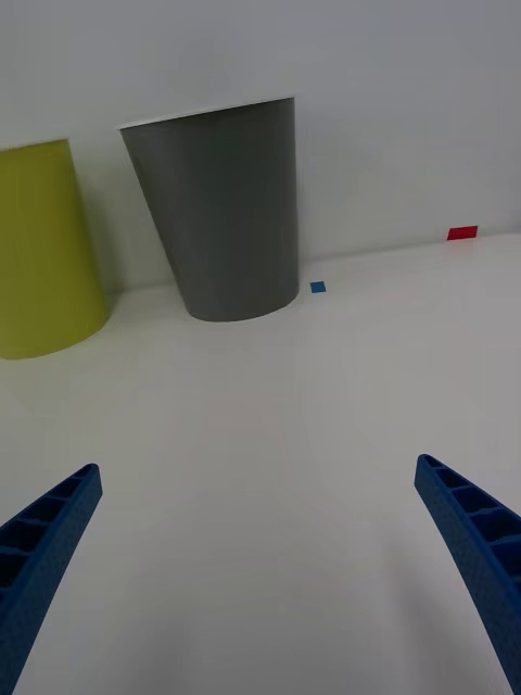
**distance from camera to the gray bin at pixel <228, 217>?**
45.8 cm

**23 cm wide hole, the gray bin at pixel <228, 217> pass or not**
Yes

